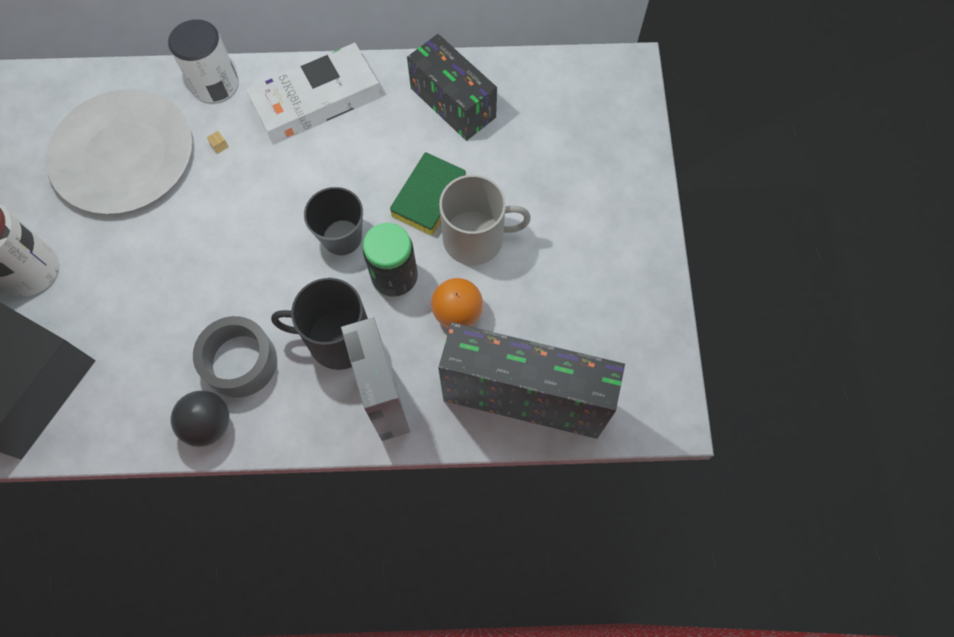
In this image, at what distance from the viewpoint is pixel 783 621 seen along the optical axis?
1.834 meters

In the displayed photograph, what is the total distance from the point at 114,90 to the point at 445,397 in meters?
0.712

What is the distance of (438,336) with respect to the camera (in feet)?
3.699

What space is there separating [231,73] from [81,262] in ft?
1.182

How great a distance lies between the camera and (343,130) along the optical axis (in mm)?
1244

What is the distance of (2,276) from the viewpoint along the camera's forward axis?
107.6 centimetres

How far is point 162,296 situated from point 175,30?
0.390m

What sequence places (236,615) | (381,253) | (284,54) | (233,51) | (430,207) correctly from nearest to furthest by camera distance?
(381,253)
(430,207)
(284,54)
(233,51)
(236,615)

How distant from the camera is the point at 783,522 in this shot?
1911mm

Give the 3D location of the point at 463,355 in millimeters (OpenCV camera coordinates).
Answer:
(-15, 44, 953)

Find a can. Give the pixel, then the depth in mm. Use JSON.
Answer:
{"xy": [203, 60], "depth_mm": 1167}

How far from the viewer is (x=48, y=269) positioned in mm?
1133

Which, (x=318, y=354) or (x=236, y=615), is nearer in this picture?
(x=318, y=354)

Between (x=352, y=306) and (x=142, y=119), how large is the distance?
0.467m

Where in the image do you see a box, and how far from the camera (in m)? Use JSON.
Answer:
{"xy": [375, 379], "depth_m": 0.917}

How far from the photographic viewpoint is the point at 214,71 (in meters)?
1.197

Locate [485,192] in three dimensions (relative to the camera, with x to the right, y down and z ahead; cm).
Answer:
(1.2, -17.6, 113.1)

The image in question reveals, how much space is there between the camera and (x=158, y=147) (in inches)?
48.37

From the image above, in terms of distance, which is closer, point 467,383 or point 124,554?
point 467,383
